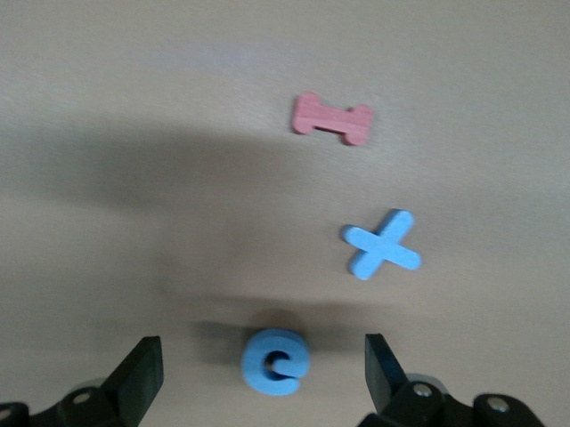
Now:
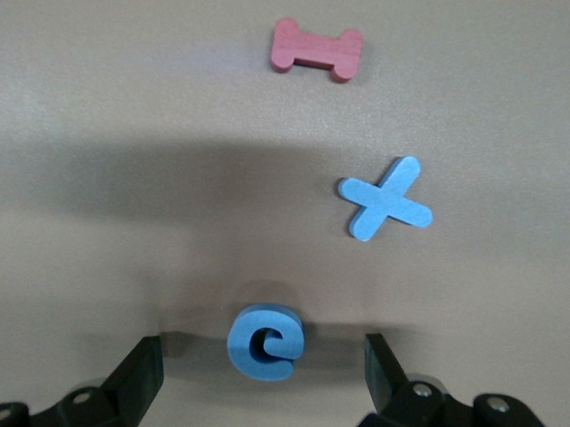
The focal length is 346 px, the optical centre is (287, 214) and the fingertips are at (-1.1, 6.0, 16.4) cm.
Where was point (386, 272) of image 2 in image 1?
[379, 304]
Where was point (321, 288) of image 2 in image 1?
[324, 316]
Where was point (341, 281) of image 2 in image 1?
[341, 311]
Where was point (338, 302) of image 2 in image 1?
[338, 328]
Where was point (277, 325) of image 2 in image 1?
[285, 349]
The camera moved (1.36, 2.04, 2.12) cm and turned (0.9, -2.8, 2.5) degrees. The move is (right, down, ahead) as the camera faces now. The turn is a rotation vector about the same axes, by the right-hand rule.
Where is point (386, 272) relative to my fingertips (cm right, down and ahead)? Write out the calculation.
In image 1: (379, 304)
Lens distortion: small
Without the rotation = (379, 304) rotated by (-0.9, 2.8, -2.5) degrees = (402, 307)
Shift in y = 307 - 272 = 35 px
Pixels from centre = 307 - 214 = 93 px
Depth = (focal length * move down - pixels from centre * move ahead) / shift = (346 * 2.04 - 93 * 2.12) / 35 = (705.84 - 197.16) / 35 = 508.68 / 35 = 14.5 cm
Right of the camera = (x - centre x) * depth / focal length = (386 - 287) * 14.5 / 346 = 4.1 cm
Down from the camera = (y - centre y) * depth / focal length = (272 - 214) * 14.5 / 346 = 2.4 cm
From the fingertips = (right, down, depth) - fingertips = (4.1, 2.4, 14.5) - (-1.1, 6.0, 16.4) = (5.2, -3.6, -1.9) cm
Is that point where the fingertips would close? no
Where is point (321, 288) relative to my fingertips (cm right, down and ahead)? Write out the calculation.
In image 1: (324, 316)
Lens distortion: small
Without the rotation = (324, 316) rotated by (-0.9, 2.8, -2.5) degrees = (346, 321)
Shift in y = 321 - 288 = 33 px
Pixels from centre = 321 - 214 = 107 px
Depth = (focal length * move down - pixels from centre * move ahead) / shift = (346 * 2.04 - 107 * 2.12) / 33 = (705.84 - 226.84) / 33 = 479 / 33 = 14.5 cm
Right of the camera = (x - centre x) * depth / focal length = (321 - 287) * 14.5 / 346 = 1.4 cm
Down from the camera = (y - centre y) * depth / focal length = (288 - 214) * 14.5 / 346 = 3.1 cm
From the fingertips = (right, down, depth) - fingertips = (1.4, 3.1, 14.5) - (-1.1, 6.0, 16.4) = (2.5, -2.9, -1.9) cm
Is that point where the fingertips would close? no
